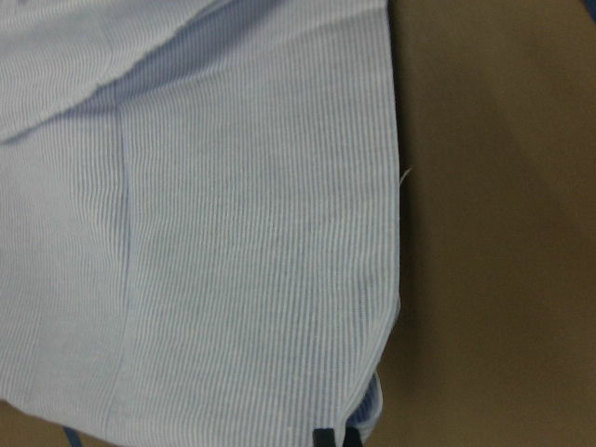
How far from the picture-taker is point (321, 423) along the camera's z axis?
174 millimetres

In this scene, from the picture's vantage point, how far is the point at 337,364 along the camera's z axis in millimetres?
183

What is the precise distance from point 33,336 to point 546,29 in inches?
13.41

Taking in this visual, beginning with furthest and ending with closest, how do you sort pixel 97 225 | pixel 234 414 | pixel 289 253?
pixel 97 225
pixel 289 253
pixel 234 414

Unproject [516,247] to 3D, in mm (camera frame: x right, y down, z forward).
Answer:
(104, 12, 205)

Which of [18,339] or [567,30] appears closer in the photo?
[567,30]

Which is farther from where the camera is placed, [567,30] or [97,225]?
[97,225]

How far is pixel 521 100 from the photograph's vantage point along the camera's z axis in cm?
20.4

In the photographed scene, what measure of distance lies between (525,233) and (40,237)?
29.0cm

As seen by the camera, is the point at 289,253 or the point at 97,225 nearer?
the point at 289,253

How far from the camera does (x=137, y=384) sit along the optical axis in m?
0.227

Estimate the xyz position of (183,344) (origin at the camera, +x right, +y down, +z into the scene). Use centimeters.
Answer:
(-6.0, 6.3, 22.4)

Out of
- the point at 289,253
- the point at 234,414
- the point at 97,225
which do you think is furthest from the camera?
the point at 97,225

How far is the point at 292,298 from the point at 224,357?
44 millimetres

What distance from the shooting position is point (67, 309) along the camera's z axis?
0.275 m

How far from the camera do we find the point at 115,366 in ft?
0.794

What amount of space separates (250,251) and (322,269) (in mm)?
41

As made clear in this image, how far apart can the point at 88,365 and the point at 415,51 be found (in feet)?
0.828

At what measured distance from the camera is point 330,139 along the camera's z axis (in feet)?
0.715

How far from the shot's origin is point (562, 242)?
0.199 metres

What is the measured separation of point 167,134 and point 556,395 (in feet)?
0.795

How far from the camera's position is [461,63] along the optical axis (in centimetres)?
21.2

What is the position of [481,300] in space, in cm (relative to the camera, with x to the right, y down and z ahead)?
(8.9, 3.8, 21.1)
